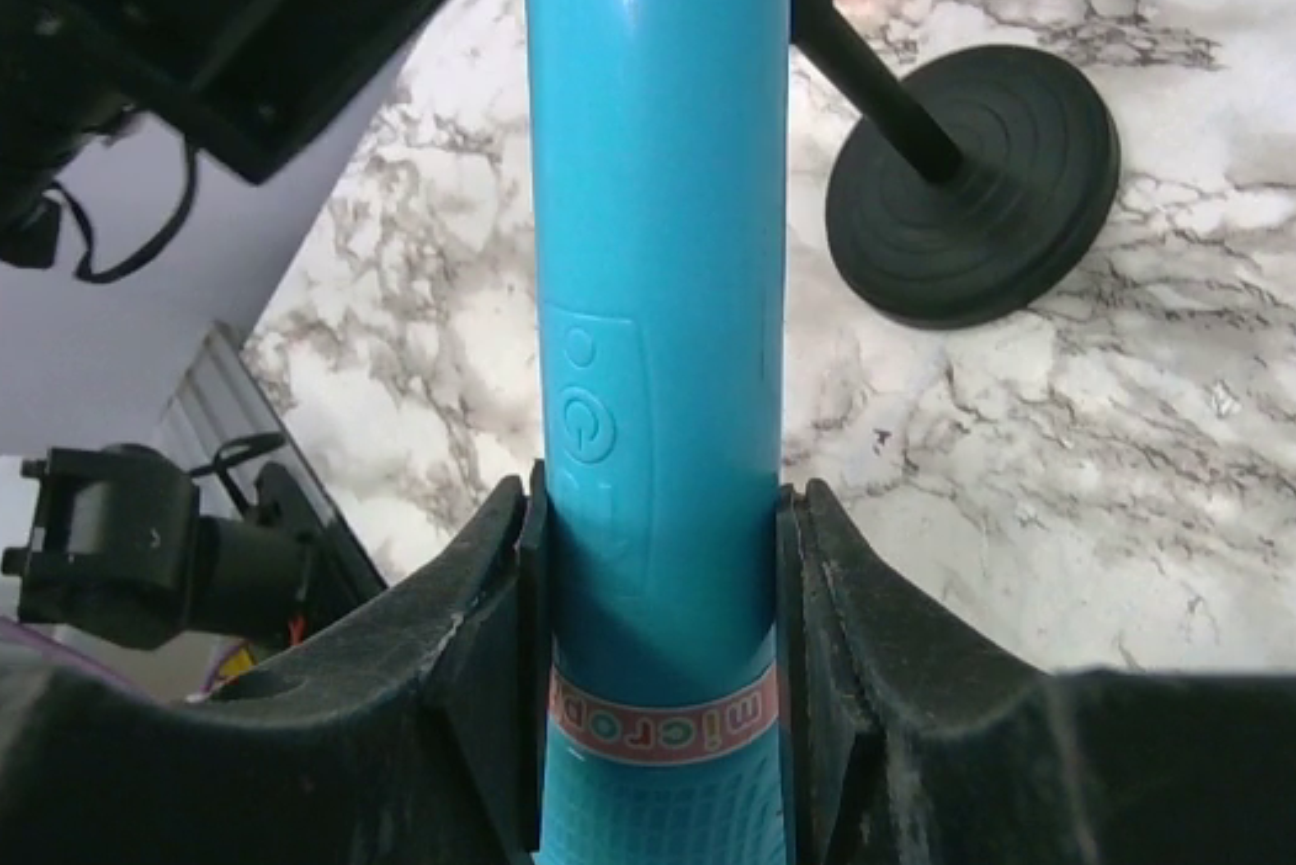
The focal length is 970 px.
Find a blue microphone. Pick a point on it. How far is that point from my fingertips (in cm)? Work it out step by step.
Where the fingertips would meet: at (681, 503), depth ~ 14.9 cm
Blue microphone: at (659, 272), depth ~ 11.3 cm
Ahead = object depth - fingertip depth = 11.3 - 14.9 = -3.6 cm
Right of the fingertips ~ -0.1 cm
Down from the fingertips ~ -3.2 cm
Total distance = sqrt(ahead**2 + right**2 + down**2) = sqrt((-3.6)**2 + (-0.1)**2 + (-3.2)**2) = 4.8 cm
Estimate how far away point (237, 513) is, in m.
0.623
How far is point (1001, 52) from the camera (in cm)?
36.0
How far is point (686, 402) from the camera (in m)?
0.118
